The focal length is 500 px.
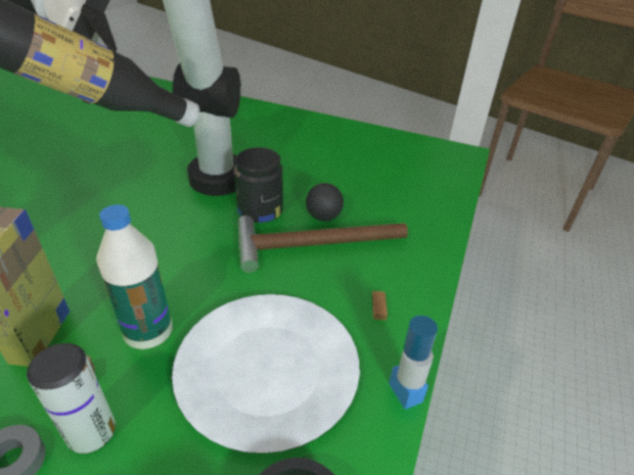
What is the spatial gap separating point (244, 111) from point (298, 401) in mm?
779

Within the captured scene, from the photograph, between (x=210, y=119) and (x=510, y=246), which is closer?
(x=210, y=119)

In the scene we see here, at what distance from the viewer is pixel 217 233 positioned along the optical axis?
839mm

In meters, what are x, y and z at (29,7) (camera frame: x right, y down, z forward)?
(-0.390, -0.311, 0.673)

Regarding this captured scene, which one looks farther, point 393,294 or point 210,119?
point 210,119

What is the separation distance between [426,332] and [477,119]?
1.206 metres

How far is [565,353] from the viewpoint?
5.039 feet

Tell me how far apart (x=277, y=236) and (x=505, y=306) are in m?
1.148

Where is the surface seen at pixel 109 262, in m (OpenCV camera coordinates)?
(-0.234, 0.028, 0.561)

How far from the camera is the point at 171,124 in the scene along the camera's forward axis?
1.120 m

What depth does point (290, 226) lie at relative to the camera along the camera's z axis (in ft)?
2.823

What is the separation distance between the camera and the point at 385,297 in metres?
0.725

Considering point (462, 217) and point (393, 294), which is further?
point (462, 217)

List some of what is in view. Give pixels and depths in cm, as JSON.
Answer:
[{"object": "hammer", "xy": [307, 238], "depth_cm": 80.5}, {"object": "box", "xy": [21, 289], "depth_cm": 58.8}, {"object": "cylinder", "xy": [413, 372], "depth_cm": 56.0}, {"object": "bottle", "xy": [133, 281], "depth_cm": 57.7}]

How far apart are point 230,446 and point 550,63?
250.8cm

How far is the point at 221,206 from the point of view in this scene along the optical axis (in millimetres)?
895

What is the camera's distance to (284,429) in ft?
1.852

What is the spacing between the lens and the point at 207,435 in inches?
21.69
